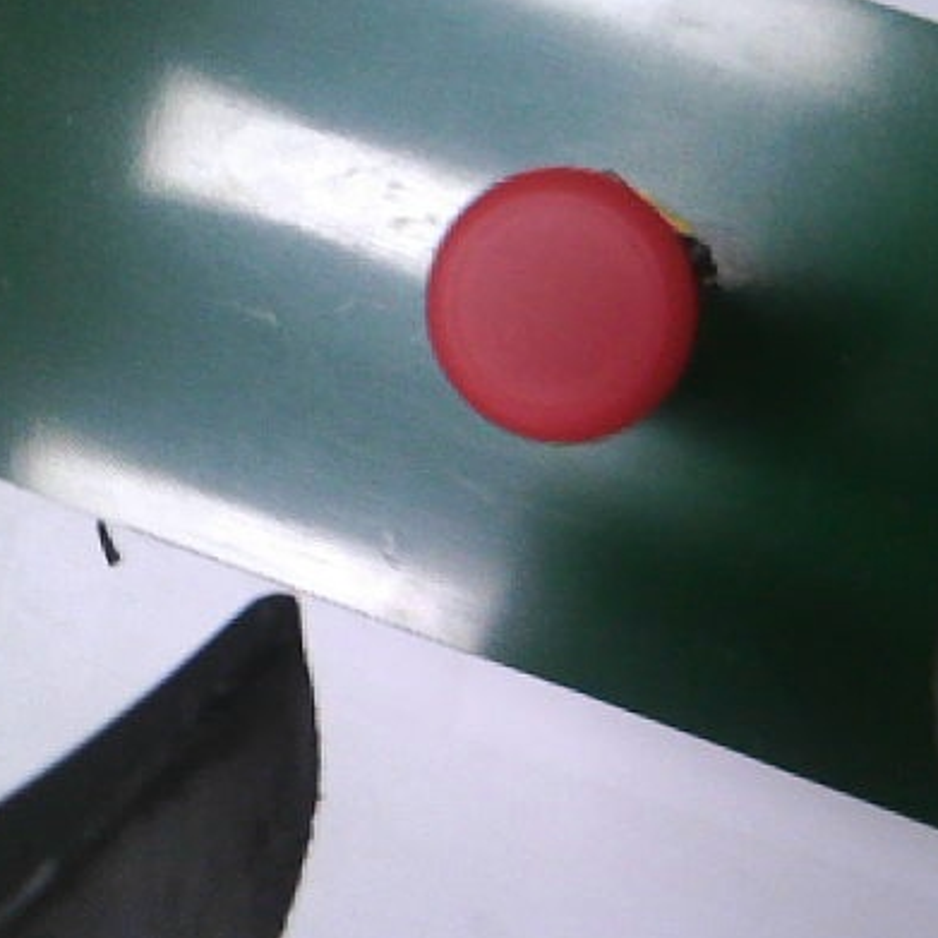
Input: Planning a pinch grasp on the red button located at x=560, y=277: how wide is it in centimeters? Roughly is fine. Digits only.
Output: 3
Input: Can you tell how far the red button located at x=560, y=277 is from the camera in centimeters? Roughly is fine. Digits only.
Output: 13
